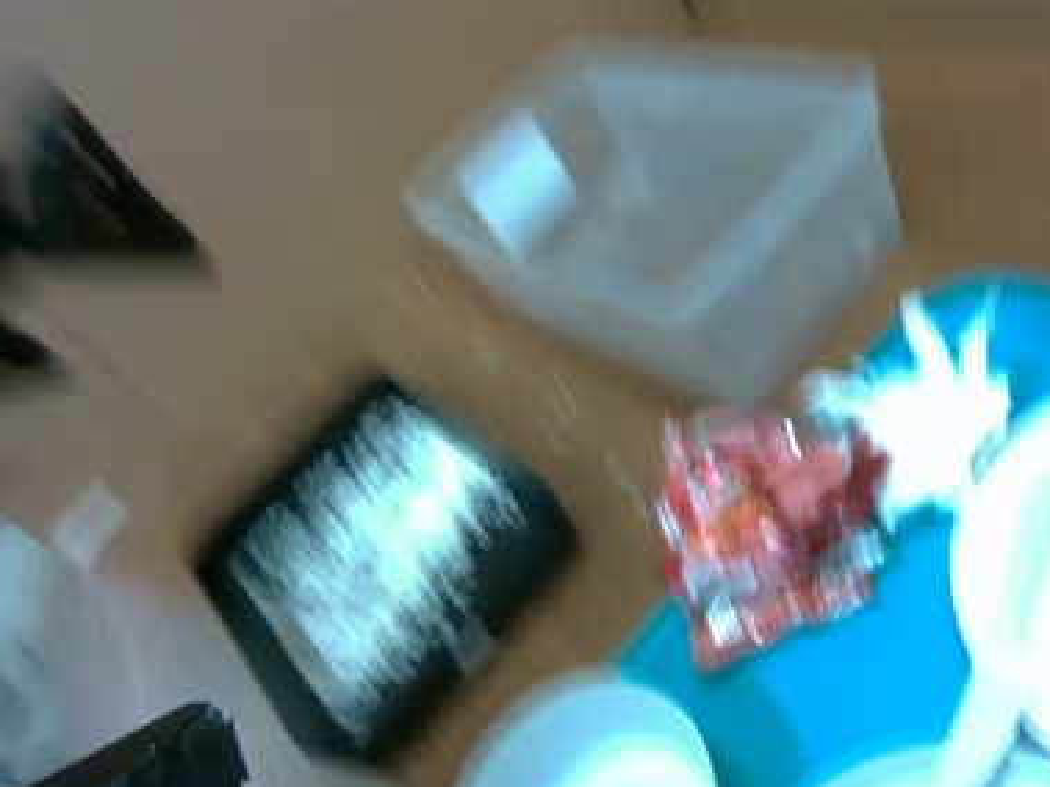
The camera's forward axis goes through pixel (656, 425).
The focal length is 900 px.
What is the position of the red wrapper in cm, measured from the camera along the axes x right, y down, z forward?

(5.2, 3.3, 42.7)

